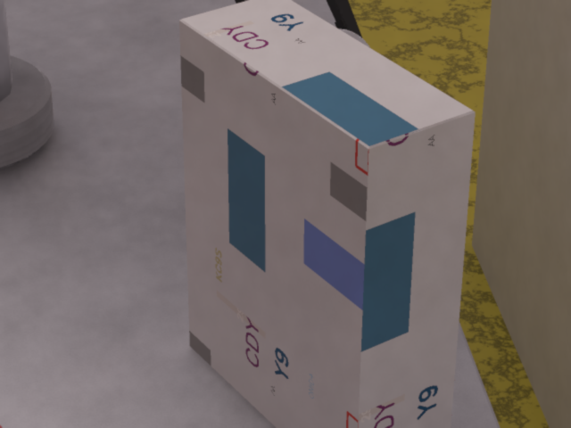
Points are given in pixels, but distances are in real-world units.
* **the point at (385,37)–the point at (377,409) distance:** 199.1 centimeters
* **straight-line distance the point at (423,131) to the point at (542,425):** 120.5 centimeters
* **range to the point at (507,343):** 198.4 centimeters
